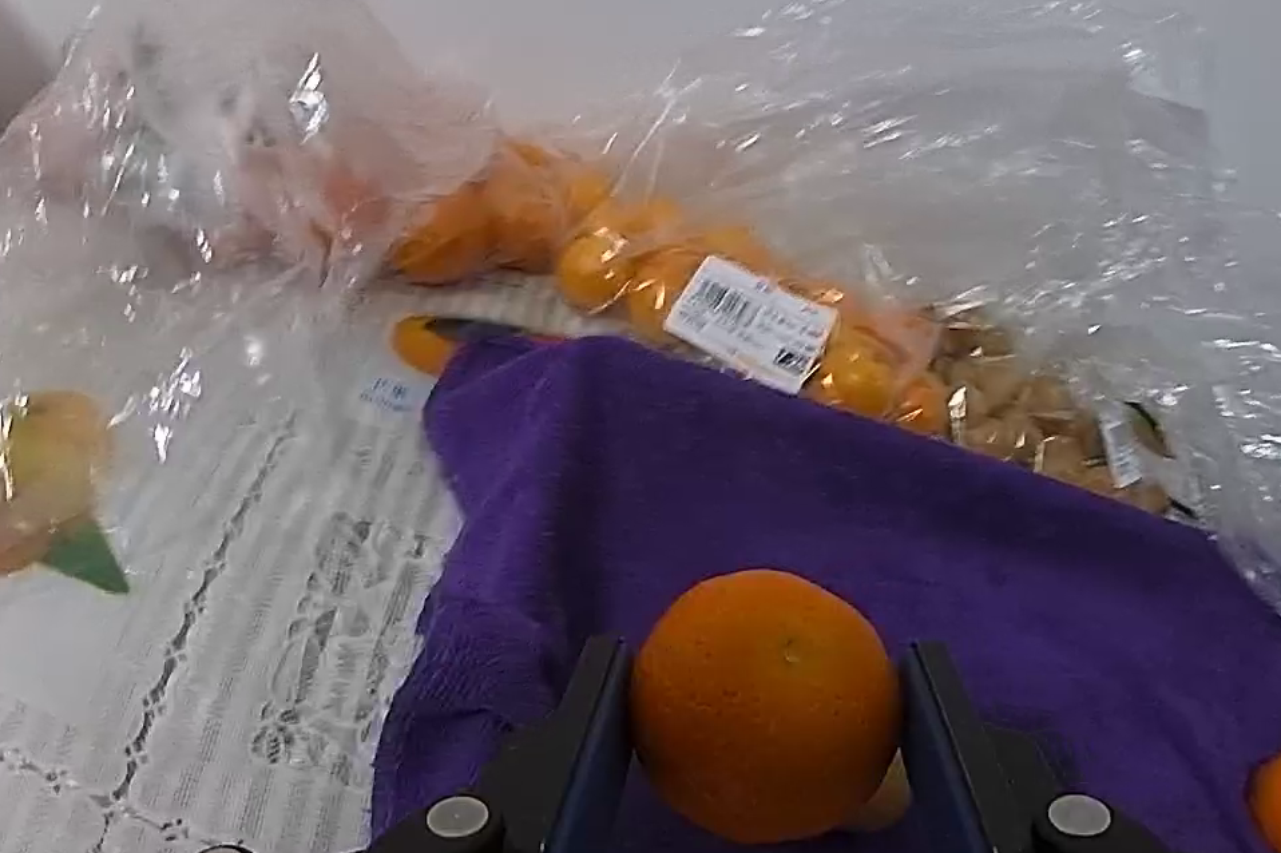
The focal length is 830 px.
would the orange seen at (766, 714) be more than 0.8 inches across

Yes

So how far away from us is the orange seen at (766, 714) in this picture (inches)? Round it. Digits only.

4

